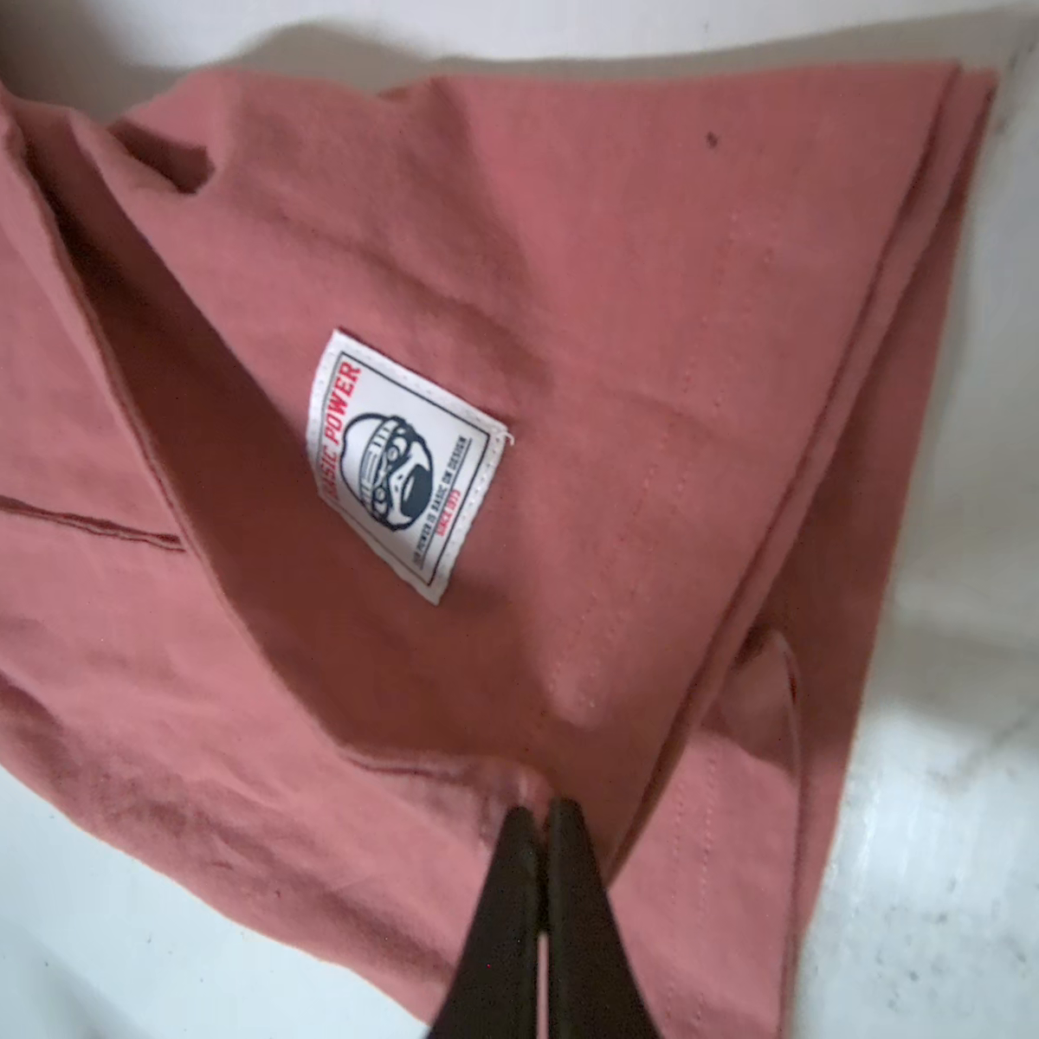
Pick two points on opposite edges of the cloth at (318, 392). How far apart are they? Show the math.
Actual span: about 21.2 cm
Edge pixels: (283, 939), (338, 86)
Span in pixels = sqrt((338 - 283)^2 + (939 - 86)^2) = 855 px
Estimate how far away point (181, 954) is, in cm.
22.8
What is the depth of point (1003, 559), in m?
0.096
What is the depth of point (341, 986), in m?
0.186
